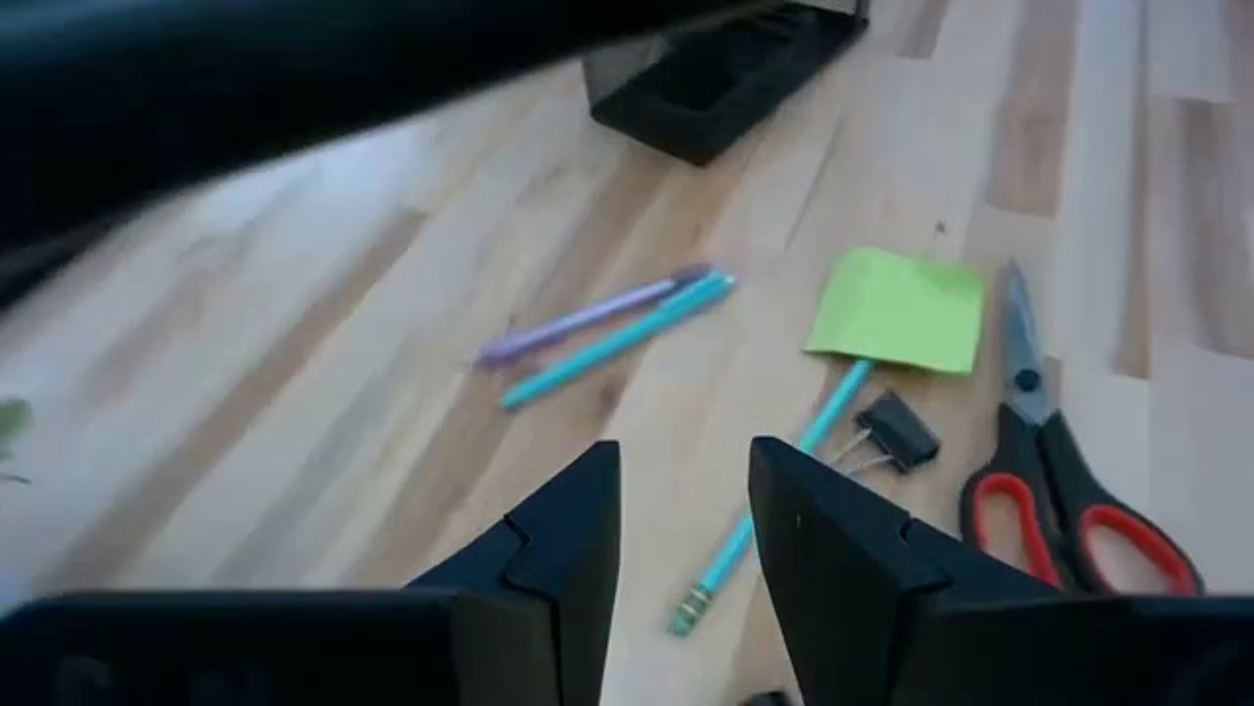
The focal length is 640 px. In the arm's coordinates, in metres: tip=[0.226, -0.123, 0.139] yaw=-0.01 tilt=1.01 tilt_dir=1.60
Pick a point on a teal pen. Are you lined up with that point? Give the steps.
Teal pen: at (624, 342)
Where the gripper would land, going straight down: (684, 671)
Error right in the picture: about -0.025 m
Error up in the picture: about 0.157 m
Picture right, in the arm's axes = (cos(yaw), sin(yaw)) = (cos(-0.01), sin(-0.01)) = (1.000, -0.010)
Picture up, in the arm's axes = (-sin(yaw), cos(yaw)) = (0.010, 1.000)
Move = error right * picture right + error up * picture up = -0.025 * (1.000, -0.010) + 0.157 * (0.010, 1.000) = (-0.023, 0.157) m
New position = tip + move = (0.226, -0.123) + (-0.023, 0.157) = (0.203, 0.034) m
Length of the move = sqrt((-0.023)^2 + 0.157^2) = 0.159 m
Lined up (within 0.02 m)? 0.159 >= 0.02, so no
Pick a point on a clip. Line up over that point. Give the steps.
Clip: at (892, 430)
Where the gripper would land, going straight down: (684, 671)
Error right in the picture: about 0.094 m
Error up in the picture: about 0.093 m
Picture right, in the arm's axes = (cos(yaw), sin(yaw)) = (cos(-0.01), sin(-0.01)) = (1.000, -0.010)
Picture up, in the arm's axes = (-sin(yaw), cos(yaw)) = (0.010, 1.000)
Move = error right * picture right + error up * picture up = 0.094 * (1.000, -0.010) + 0.093 * (0.010, 1.000) = (0.095, 0.092) m
New position = tip + move = (0.226, -0.123) + (0.095, 0.092) = (0.321, -0.031) m
Length of the move = sqrt(0.095^2 + 0.092^2) = 0.132 m
Lined up before moving (within 0.02 m)? 0.132 >= 0.02, so no
